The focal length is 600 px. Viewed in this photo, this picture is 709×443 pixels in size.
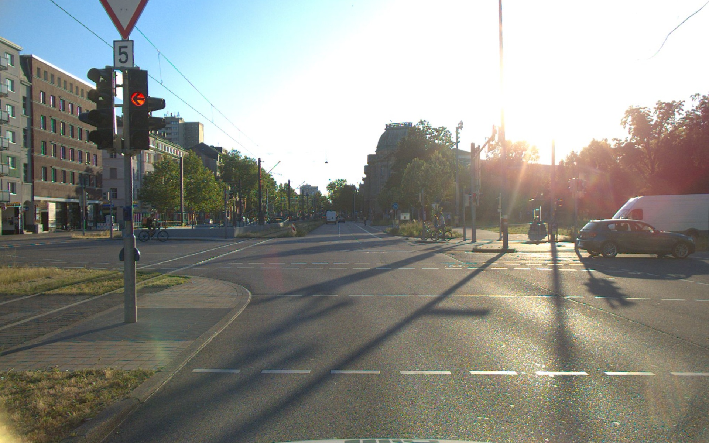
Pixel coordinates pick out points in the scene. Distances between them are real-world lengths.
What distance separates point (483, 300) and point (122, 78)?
7.18m

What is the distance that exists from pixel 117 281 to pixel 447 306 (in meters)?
8.79

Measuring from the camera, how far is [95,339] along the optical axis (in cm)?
750

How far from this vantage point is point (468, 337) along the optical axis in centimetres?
756

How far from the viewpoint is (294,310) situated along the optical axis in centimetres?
968

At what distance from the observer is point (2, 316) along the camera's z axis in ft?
31.3

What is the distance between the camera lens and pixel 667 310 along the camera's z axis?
10.2 m

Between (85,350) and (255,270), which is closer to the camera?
(85,350)

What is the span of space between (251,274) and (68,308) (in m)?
6.02

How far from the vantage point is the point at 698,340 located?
768cm

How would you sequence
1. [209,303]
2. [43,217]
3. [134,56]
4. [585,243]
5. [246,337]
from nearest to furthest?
[246,337]
[134,56]
[209,303]
[585,243]
[43,217]

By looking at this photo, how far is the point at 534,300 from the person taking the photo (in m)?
11.2

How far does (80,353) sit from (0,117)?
6890 centimetres

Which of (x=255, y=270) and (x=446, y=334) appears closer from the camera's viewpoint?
(x=446, y=334)

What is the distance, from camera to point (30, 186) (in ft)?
237

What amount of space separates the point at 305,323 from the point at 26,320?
436cm

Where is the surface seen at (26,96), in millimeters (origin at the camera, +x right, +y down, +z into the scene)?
(-40302, -13999, 71998)

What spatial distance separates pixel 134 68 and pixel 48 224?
77394mm

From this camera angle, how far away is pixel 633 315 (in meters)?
9.62

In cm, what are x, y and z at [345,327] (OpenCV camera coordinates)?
(-20, 146, 835)

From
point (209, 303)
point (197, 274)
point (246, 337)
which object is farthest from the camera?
point (197, 274)

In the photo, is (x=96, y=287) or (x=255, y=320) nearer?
(x=255, y=320)

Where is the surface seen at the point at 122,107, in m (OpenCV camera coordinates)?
(-3.43, -1.52, 8.62)
